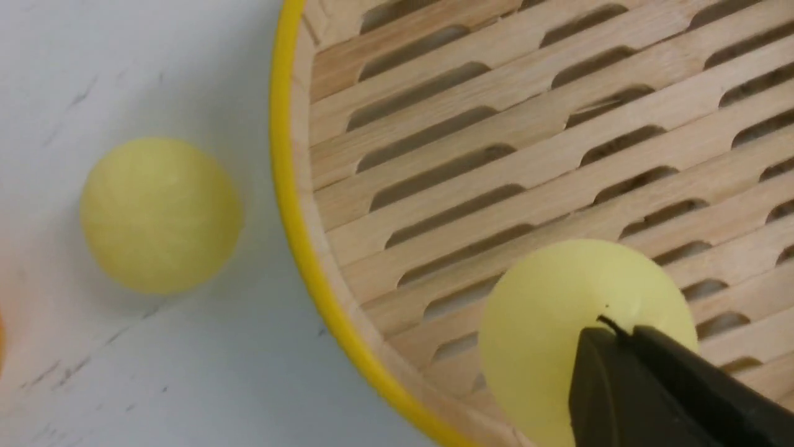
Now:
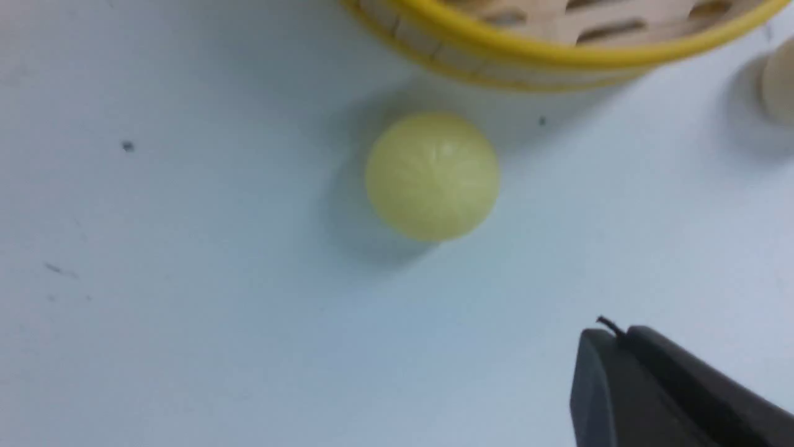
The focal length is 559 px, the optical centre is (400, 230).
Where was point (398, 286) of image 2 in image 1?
out of view
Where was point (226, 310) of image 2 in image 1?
out of view
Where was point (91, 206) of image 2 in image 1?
out of view
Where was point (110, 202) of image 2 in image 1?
out of view
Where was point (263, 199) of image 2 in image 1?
out of view
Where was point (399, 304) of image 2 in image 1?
out of view
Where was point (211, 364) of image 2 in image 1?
out of view
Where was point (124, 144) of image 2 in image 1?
out of view
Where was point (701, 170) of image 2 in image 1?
out of view
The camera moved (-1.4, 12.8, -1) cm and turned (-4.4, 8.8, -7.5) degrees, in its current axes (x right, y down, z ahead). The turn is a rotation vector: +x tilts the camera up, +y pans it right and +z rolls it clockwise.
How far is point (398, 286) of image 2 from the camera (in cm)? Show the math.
In image 1: out of view, so can't triangulate
Estimated depth ~ 25.0 cm
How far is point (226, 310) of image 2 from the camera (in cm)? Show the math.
In image 1: out of view, so can't triangulate
Estimated depth ~ 24.2 cm
